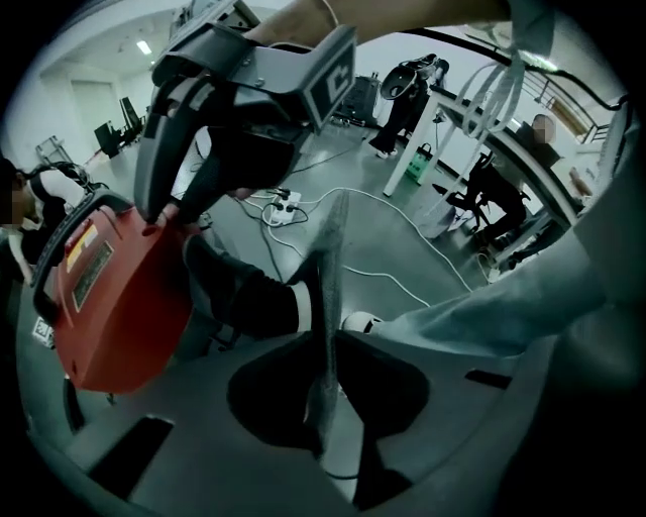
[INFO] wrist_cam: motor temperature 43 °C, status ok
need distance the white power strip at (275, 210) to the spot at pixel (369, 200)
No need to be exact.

62 centimetres

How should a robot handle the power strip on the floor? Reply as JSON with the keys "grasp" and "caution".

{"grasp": "hold the plastic body by its sides, away from the sockets", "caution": "move it slowly and do not pull on the plugged-in cables"}

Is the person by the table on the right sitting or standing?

The person by the table on the right is sitting.

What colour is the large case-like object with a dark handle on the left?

It is red.

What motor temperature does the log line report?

The log line reports a motor temperature of 43 °C.

